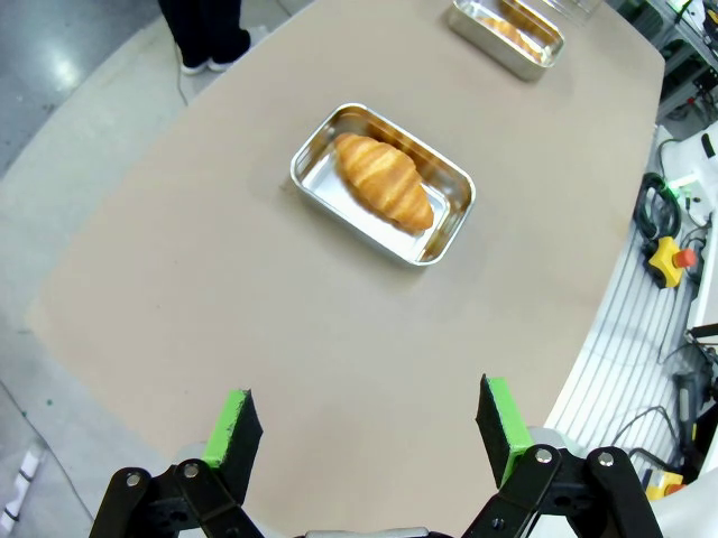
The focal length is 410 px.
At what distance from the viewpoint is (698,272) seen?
0.721m

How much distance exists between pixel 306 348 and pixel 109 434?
115.9 centimetres

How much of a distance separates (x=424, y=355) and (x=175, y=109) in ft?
4.770

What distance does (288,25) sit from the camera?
1.672ft

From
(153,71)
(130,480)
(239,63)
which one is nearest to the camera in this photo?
(130,480)

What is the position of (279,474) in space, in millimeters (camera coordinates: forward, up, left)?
(394, -212, 84)

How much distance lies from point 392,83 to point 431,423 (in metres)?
0.436

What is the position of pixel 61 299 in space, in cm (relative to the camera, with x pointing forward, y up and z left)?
(38.6, -2.8, 34.6)

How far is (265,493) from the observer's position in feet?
1.268

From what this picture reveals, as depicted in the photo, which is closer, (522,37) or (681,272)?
(522,37)

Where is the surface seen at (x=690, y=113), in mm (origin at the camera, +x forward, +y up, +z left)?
(1911, 1076, -2206)

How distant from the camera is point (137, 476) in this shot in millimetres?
89

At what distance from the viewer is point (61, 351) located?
37.5 centimetres

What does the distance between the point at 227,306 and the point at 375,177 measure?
8.35 inches

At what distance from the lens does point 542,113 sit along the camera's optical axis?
0.554 metres

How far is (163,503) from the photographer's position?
0.087 metres

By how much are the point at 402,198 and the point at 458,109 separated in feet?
0.624

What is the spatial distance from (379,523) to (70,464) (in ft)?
4.294

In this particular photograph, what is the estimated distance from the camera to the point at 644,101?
24.69 inches

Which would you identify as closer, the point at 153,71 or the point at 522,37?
the point at 522,37

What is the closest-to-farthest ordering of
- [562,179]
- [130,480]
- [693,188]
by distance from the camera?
[130,480]
[562,179]
[693,188]

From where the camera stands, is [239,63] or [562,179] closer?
[239,63]

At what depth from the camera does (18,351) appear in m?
1.125
